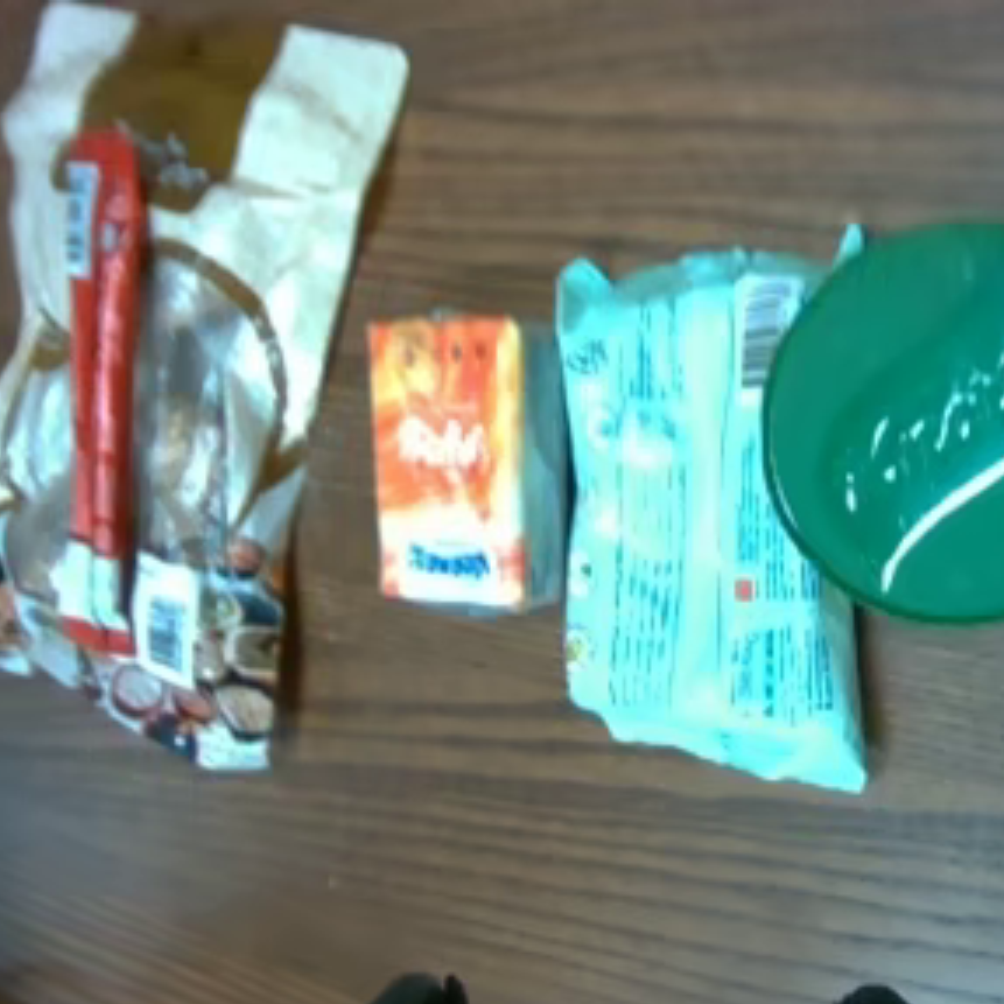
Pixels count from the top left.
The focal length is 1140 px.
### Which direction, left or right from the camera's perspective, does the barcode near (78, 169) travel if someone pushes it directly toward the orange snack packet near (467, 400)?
Right.

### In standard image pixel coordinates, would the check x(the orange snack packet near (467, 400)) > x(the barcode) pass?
Yes.

